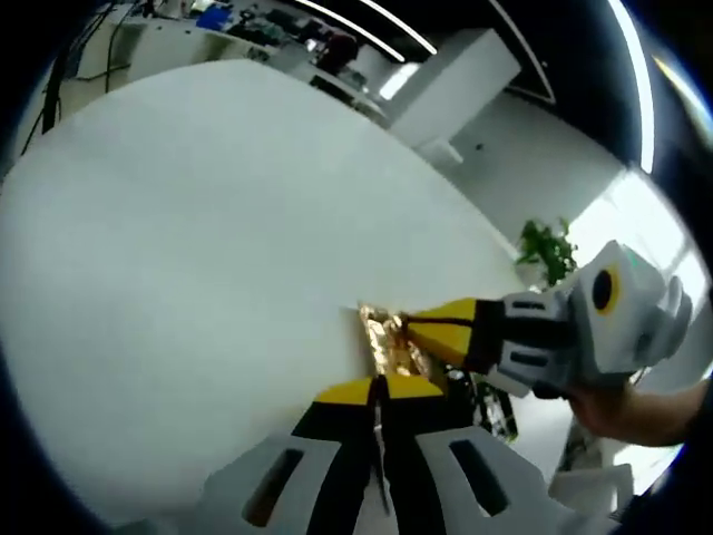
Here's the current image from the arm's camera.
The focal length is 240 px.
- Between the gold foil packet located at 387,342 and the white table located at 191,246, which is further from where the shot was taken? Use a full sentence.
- Seen from the camera, of the white table located at 191,246 and the gold foil packet located at 387,342 the further one is the gold foil packet.
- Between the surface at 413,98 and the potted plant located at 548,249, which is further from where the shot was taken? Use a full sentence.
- Seen from the camera, of the potted plant located at 548,249 and the surface at 413,98 the further one is the surface at 413,98.
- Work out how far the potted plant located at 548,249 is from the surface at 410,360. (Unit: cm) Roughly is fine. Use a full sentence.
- Measured point to point, the potted plant located at 548,249 and the surface at 410,360 are 96 centimetres apart.
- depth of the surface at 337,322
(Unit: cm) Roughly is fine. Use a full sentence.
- From where the picture was taken, the surface at 337,322 is about 14 centimetres away.
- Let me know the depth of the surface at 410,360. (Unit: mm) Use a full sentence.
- Relative to the camera, the surface at 410,360 sits at a depth of 152 millimetres.
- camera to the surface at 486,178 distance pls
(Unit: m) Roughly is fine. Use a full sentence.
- From the viewpoint of this photo, the surface at 486,178 is 2.66 metres away.
